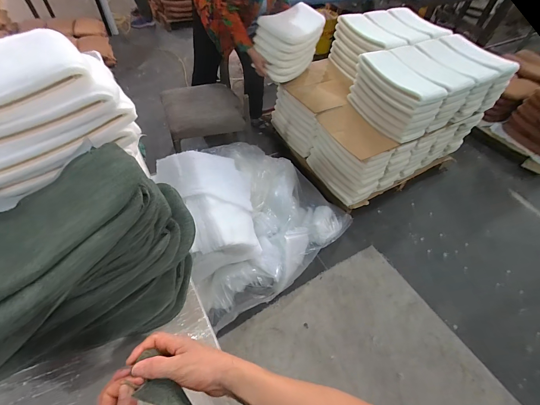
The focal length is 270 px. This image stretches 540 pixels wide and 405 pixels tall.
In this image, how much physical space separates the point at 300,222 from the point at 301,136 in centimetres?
64.6

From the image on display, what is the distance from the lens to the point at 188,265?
0.686 m

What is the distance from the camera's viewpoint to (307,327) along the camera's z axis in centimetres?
131.3

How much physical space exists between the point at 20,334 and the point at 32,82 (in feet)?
1.467

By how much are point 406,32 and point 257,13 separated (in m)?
0.922

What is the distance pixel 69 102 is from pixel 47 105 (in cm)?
3.8

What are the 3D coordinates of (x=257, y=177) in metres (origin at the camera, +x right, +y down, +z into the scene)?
(-0.064, -0.135, 1.472)

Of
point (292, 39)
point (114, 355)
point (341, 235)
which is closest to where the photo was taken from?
point (114, 355)

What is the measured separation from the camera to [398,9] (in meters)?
1.787

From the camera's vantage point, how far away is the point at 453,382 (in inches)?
45.93

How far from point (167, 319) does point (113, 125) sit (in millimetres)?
460

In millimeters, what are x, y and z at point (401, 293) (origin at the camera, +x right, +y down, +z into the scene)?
(654, 453, 1333)

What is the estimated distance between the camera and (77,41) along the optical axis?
2.194 metres

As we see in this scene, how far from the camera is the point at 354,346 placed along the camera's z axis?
1242mm

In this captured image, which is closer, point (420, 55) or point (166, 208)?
point (166, 208)

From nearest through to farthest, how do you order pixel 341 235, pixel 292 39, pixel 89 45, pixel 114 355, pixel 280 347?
pixel 114 355 < pixel 280 347 < pixel 292 39 < pixel 341 235 < pixel 89 45

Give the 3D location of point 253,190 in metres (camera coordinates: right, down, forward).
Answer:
(-0.087, -0.063, 1.470)

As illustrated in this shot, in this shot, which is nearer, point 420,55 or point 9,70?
point 9,70

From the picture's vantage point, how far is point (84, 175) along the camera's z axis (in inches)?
21.58

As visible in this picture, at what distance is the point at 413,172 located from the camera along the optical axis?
1.798 m

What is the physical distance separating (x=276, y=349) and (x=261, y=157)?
99.1cm

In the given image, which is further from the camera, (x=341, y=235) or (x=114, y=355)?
(x=341, y=235)

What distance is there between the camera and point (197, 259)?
3.696 ft
